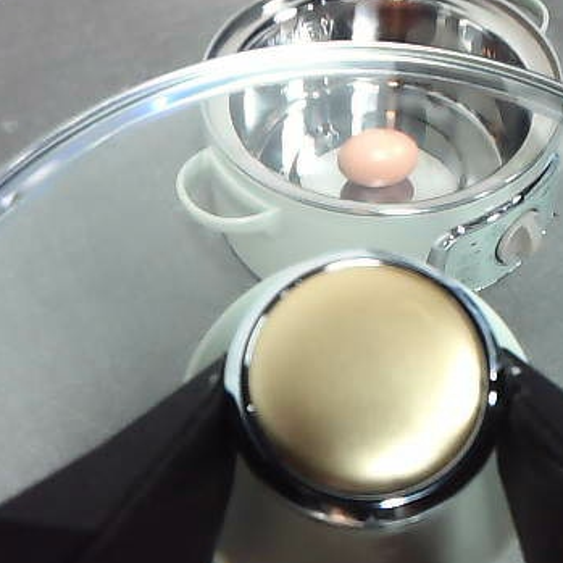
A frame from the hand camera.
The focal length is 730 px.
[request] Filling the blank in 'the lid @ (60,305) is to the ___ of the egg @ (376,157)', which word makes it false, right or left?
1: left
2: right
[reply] 2: right
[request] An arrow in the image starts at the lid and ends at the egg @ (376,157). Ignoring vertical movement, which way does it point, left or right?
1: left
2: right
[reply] 2: right
